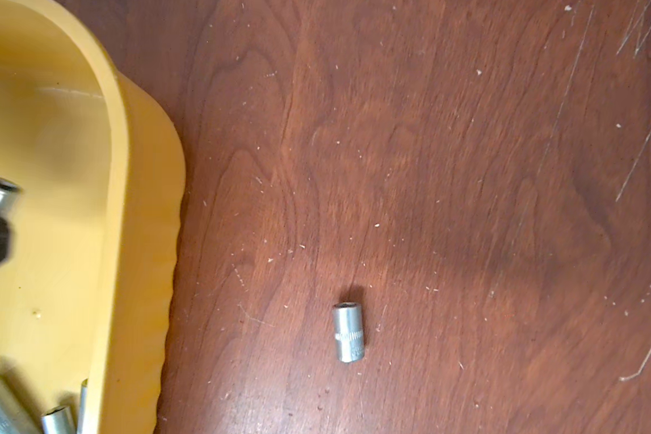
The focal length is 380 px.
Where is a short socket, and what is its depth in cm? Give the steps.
Position in the image: (348, 333)
Endpoints: (346, 302), (351, 362)
Apparent span = √((351 - 346)² + (362 - 302)²) = 60 px
True span ≈ 2.6 cm
Distance = focal length · true span / apparent span = 380 · 2.6 / 60 = 16.5 cm
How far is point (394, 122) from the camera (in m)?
0.18
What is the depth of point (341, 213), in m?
0.18
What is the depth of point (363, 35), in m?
0.18
